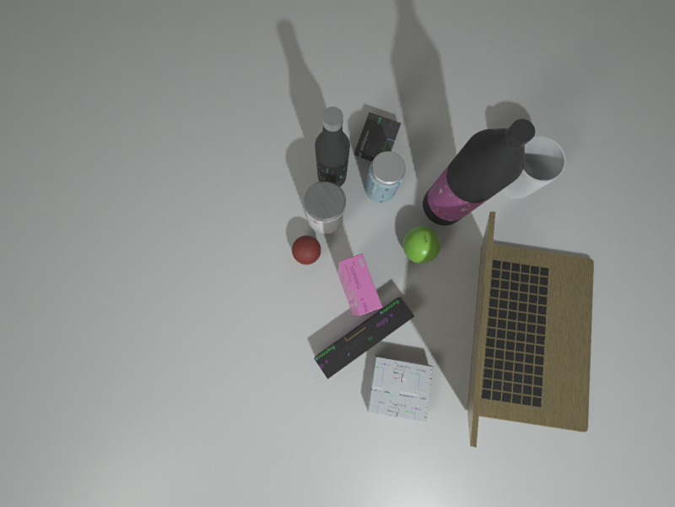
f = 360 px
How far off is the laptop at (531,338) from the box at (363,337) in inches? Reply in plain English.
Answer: The Euclidean distance from the box at (363,337) to the laptop at (531,338) measures 12.8 inches.
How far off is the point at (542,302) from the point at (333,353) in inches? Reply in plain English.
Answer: The Euclidean distance from the point at (333,353) to the point at (542,302) measures 16.4 inches.
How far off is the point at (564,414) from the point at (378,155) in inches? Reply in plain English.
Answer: The Euclidean distance from the point at (378,155) to the point at (564,414) measures 23.2 inches.
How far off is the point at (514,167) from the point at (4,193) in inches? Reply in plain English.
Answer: The Euclidean distance from the point at (4,193) to the point at (514,167) measures 37.1 inches.
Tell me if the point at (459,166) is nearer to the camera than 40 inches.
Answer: Yep
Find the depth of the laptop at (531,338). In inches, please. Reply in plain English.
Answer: From the viewpoint of this photo, the laptop at (531,338) is 27.4 inches away.
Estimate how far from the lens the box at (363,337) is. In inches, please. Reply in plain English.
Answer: The range from the camera to the box at (363,337) is 26.2 inches.
